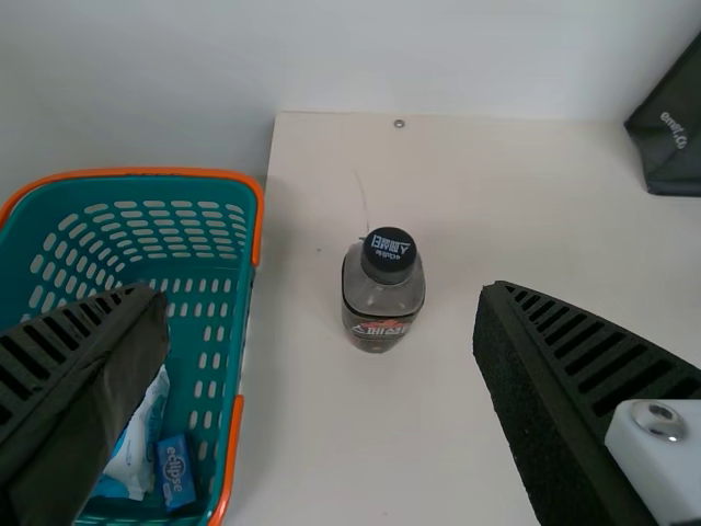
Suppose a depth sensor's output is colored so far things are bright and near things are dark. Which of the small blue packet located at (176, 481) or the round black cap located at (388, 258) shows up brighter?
the small blue packet
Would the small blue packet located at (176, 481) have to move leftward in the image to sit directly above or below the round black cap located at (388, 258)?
no
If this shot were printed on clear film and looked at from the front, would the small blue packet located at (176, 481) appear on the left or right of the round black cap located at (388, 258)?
left
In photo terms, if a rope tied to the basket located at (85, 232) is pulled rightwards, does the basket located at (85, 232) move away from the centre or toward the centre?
toward the centre
